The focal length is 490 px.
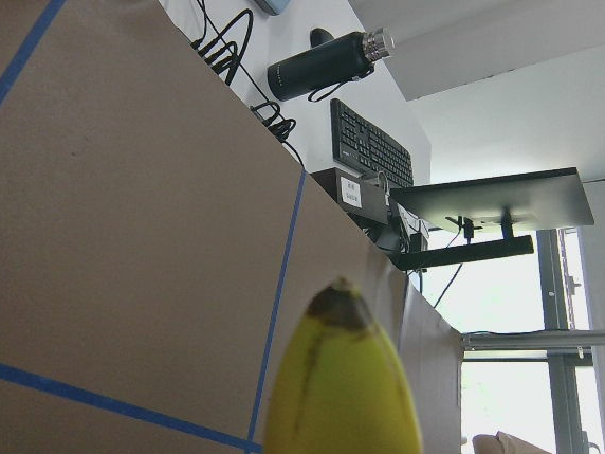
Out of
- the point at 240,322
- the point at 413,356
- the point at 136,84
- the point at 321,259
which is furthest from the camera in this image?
the point at 413,356

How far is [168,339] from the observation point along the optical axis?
492 millimetres

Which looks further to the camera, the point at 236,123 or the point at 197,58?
the point at 236,123

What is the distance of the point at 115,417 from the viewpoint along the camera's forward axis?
429mm

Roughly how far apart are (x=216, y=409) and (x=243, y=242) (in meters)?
0.20

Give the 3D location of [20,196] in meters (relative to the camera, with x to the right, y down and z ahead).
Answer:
(-0.225, -0.024, 0.385)

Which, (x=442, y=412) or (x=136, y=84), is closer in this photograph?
(x=136, y=84)

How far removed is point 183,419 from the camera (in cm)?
49.3

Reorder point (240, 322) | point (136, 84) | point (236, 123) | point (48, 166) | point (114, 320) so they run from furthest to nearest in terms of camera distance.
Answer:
point (236, 123)
point (240, 322)
point (136, 84)
point (114, 320)
point (48, 166)

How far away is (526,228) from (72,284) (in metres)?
1.02

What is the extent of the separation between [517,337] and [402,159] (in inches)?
21.60

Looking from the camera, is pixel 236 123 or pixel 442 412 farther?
pixel 442 412

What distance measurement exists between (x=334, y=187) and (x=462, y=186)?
234 millimetres

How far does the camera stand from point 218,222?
1.899 ft

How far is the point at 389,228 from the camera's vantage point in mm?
1168

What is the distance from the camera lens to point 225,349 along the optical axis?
1.833 feet

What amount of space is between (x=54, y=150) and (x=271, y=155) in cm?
32.5

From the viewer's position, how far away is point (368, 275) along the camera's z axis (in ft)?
2.94

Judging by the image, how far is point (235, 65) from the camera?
2.163 ft

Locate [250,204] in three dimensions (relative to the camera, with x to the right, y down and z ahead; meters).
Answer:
(-0.068, -0.029, 0.635)

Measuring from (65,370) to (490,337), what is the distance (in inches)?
44.05

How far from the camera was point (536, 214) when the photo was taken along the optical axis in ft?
3.45

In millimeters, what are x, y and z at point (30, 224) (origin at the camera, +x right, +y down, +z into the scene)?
(-219, -2, 389)
